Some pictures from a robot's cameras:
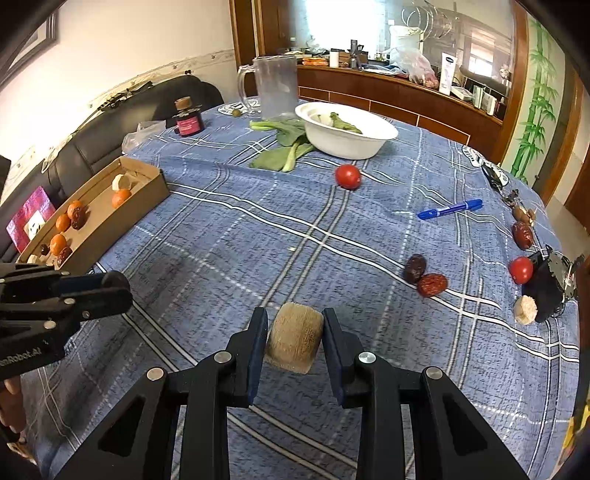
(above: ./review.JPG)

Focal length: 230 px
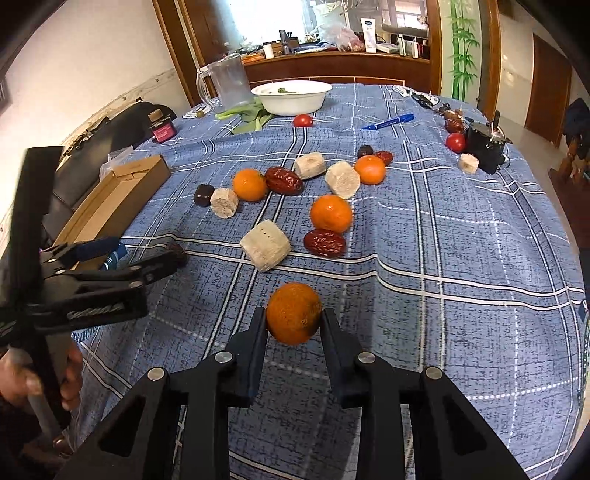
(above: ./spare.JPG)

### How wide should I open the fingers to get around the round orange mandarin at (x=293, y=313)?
3cm

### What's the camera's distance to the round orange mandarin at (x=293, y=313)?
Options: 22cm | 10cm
10cm

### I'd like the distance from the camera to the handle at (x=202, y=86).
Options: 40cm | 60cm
40cm

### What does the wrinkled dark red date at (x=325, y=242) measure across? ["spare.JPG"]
2cm

